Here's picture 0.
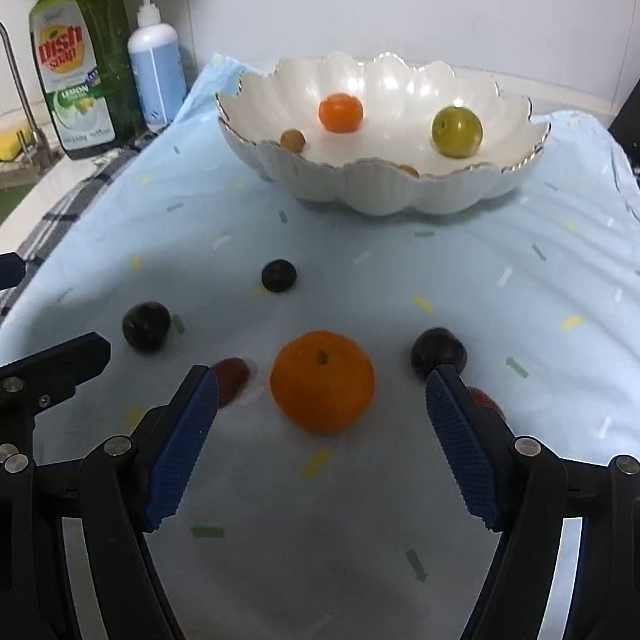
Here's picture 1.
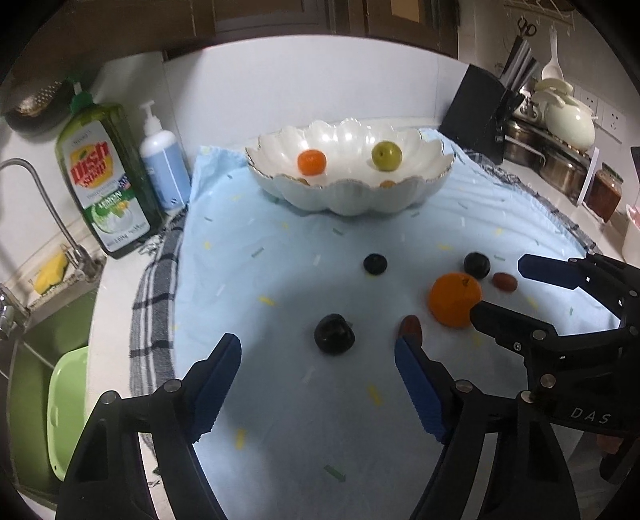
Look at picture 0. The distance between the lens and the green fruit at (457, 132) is 305 mm.
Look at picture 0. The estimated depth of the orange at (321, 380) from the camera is 150 mm.
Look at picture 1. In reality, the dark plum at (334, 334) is 27 mm wide.
